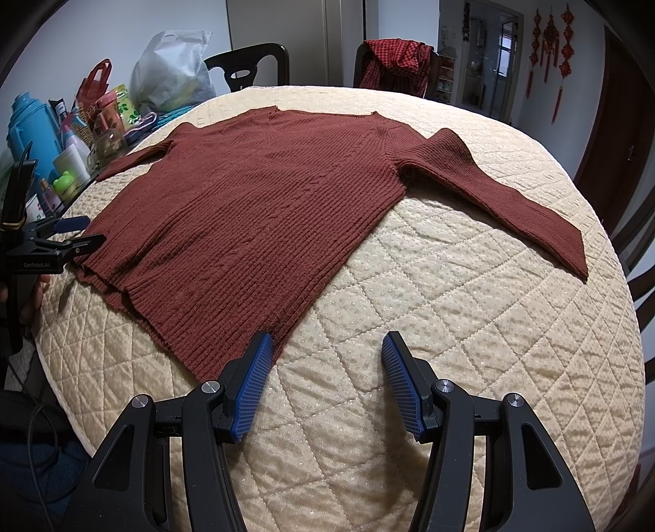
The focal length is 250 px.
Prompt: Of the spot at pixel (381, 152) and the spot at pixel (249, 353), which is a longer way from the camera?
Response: the spot at pixel (381, 152)

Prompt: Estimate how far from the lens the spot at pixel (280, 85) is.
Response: 710mm

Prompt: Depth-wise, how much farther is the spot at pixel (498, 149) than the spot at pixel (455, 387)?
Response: 225mm

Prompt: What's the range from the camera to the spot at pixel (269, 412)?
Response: 103mm

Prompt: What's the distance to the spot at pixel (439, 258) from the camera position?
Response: 158mm

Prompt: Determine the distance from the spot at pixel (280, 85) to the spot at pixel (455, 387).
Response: 986mm

